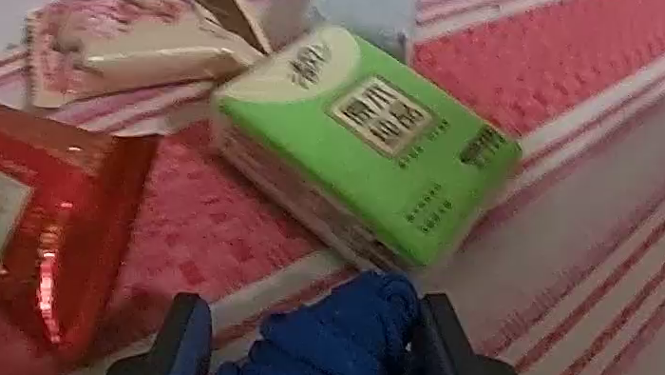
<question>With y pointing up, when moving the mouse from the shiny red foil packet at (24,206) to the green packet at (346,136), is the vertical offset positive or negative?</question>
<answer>positive</answer>
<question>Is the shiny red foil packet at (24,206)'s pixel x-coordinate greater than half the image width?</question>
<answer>no</answer>
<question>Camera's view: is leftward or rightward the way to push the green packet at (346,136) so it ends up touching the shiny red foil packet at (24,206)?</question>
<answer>leftward</answer>
